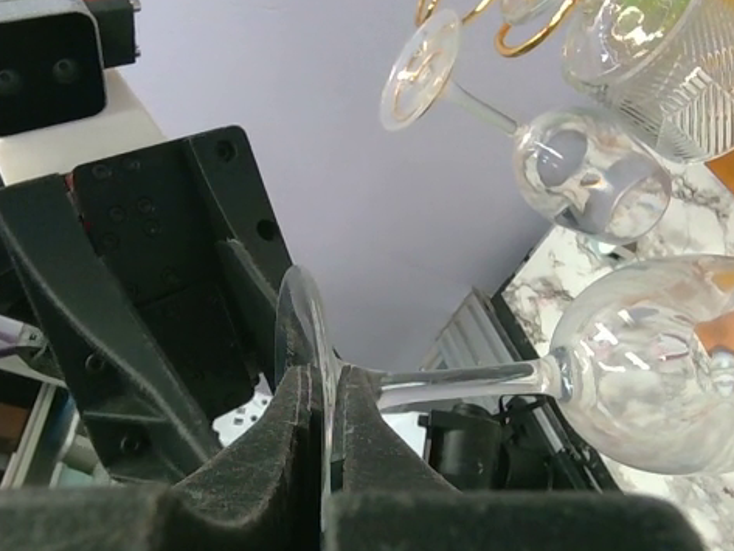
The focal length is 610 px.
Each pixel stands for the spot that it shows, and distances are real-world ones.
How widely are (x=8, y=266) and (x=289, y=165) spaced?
461 millimetres

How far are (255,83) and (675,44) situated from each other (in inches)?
18.66

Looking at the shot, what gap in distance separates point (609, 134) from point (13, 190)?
304 millimetres

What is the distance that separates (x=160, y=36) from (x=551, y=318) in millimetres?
503

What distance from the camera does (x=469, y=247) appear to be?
2.591ft

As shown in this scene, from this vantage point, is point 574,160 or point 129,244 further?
point 574,160

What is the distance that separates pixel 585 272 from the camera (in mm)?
659

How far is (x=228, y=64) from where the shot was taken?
62.4cm

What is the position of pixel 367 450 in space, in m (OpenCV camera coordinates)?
(0.000, 0.026, 0.088)

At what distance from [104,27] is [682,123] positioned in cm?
23.1

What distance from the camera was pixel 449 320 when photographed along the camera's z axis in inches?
33.48

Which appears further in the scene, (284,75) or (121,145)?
(284,75)

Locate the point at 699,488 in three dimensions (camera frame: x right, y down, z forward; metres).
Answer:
(0.257, 0.164, 0.464)

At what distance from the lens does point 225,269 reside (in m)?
0.21

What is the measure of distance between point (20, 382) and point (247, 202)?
2.72 m

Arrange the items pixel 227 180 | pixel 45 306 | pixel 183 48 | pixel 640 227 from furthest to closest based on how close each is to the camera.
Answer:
1. pixel 183 48
2. pixel 640 227
3. pixel 227 180
4. pixel 45 306

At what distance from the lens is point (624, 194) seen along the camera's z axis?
362mm

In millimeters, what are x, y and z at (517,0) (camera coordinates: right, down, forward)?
(61, -111, 251)

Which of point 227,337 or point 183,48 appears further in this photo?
point 183,48

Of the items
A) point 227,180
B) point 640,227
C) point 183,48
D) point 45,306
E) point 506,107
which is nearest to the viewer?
point 45,306

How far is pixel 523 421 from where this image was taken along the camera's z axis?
641mm

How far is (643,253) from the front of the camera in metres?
0.60

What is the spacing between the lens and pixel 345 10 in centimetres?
61.5
